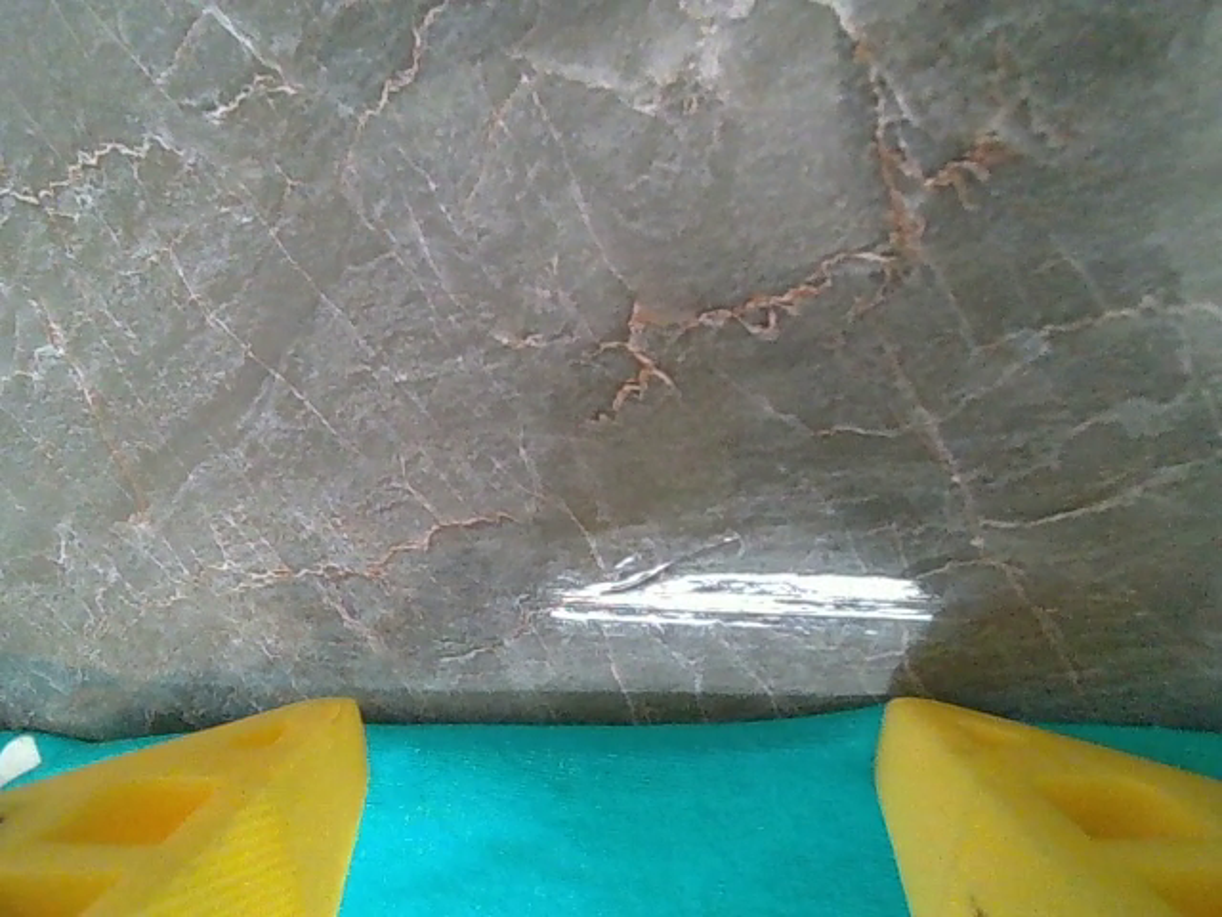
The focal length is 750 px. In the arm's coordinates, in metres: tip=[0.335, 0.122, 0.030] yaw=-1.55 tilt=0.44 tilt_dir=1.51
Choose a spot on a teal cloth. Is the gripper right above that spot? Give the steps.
Teal cloth: pixel (745, 820)
Spot straight below the gripper: (661, 668)
Gap right in the image ~ 0.015 m
Gap up in the image ~ -0.014 m
Image right, in the arm's axes = (cos(yaw), sin(yaw)) = (cos(-1.55), sin(-1.55)) = (0.021, -1.000)
Image up, in the arm's axes = (-sin(yaw), cos(yaw)) = (1.000, 0.021)
Move = gap right * image right + gap up * image up = 0.015 * (0.021, -1.000) + (-0.014) * (1.000, 0.021) = (-0.014, -0.015) m
Goal = tip + move = (0.335, 0.122) + (-0.014, -0.015) = (0.321, 0.107) m
Length of the move = sqrt((-0.014)**2 + (-0.015)**2) = 0.021 m
Lined up (within 0.02 m)? 0.021 >= 0.02, so no
